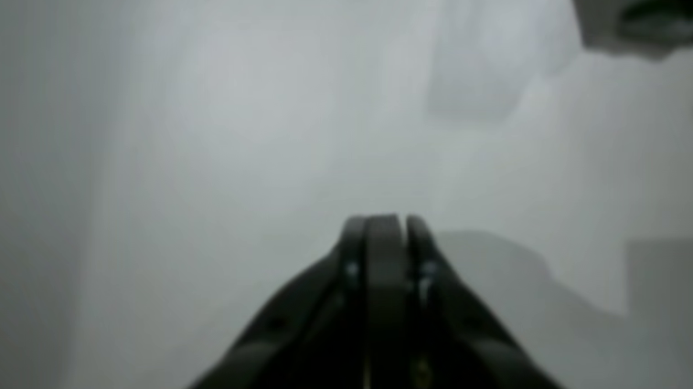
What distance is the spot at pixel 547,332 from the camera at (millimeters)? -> around 131 mm
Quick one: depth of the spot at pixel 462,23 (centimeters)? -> around 13.2 cm
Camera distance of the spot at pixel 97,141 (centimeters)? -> around 16.0 cm
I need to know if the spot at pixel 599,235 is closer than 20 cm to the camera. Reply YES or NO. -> YES
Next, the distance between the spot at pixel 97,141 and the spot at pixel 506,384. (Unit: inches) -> around 5.6 in
